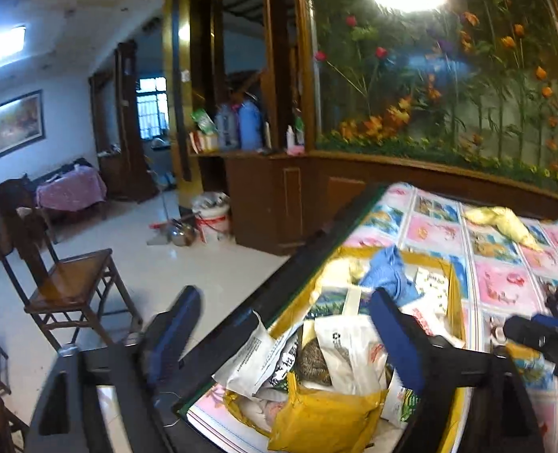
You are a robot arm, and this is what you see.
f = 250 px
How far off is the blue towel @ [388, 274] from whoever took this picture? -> Maybe 26.5 cm.
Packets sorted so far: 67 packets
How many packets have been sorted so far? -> 67 packets
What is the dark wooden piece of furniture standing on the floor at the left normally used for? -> Sitting on
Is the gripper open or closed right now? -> The gripper is open, with its two fingers apart.
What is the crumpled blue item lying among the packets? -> It is a piece of blue cloth.
